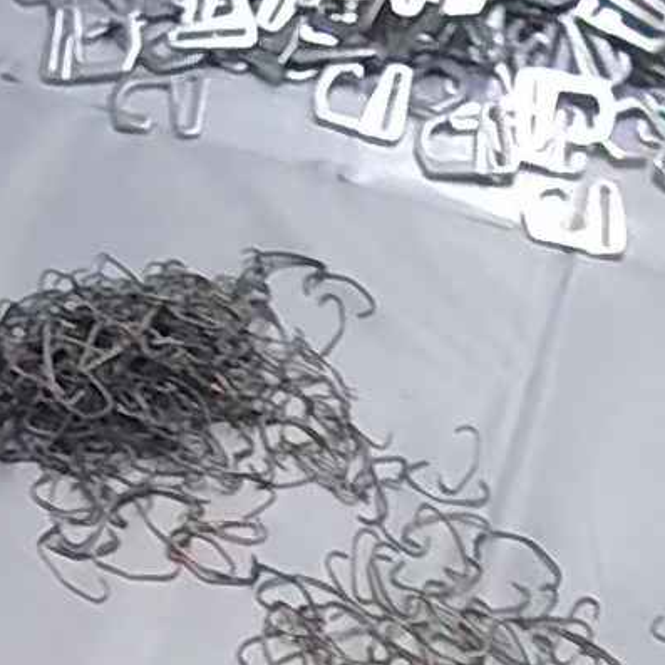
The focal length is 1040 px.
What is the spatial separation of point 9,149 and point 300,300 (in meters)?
0.18

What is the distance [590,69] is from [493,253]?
5.05 inches

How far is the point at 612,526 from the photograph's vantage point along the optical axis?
440mm

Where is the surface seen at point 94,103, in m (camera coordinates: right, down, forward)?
(-0.128, -0.123, 0.578)

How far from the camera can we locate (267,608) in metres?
0.42

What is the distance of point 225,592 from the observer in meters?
0.43

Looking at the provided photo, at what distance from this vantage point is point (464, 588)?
425mm

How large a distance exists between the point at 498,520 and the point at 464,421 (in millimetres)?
50

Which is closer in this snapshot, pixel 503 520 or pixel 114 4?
pixel 503 520

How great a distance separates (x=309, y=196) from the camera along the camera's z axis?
541 mm

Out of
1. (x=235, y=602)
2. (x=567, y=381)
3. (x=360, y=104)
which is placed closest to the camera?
(x=235, y=602)

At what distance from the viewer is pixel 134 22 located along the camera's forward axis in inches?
23.69

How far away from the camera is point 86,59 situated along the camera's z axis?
59.0cm

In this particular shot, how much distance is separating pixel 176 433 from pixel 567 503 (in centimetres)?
17.4

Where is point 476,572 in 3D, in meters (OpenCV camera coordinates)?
(0.061, 0.101, 0.429)

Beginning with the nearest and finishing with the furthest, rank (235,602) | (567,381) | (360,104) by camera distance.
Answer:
(235,602), (567,381), (360,104)

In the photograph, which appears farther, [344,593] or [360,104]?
[360,104]

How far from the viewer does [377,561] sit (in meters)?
0.43

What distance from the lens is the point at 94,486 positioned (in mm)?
453

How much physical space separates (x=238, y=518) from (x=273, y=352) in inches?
3.23

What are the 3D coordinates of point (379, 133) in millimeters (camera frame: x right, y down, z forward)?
(25, -106, 565)

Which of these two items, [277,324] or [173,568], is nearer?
[173,568]

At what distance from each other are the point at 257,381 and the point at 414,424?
7.5cm
